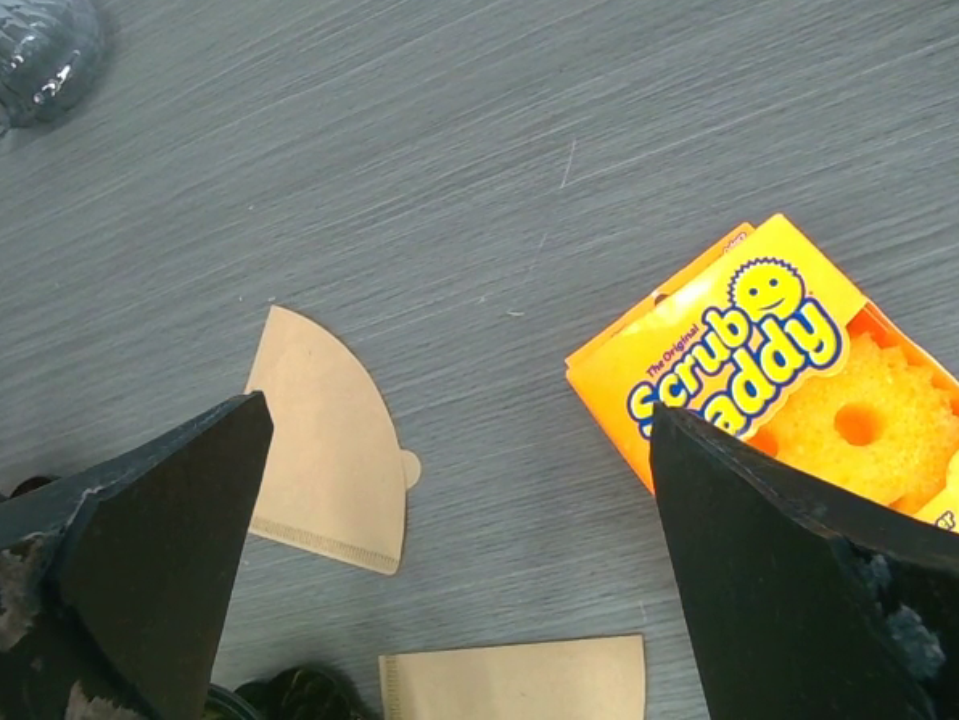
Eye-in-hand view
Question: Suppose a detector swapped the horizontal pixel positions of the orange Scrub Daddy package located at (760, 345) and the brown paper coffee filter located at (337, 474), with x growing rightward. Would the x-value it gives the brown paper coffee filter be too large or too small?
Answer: too large

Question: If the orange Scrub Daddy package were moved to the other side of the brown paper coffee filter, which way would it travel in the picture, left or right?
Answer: left

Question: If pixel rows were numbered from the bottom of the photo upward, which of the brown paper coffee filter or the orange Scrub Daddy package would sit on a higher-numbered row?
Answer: the orange Scrub Daddy package

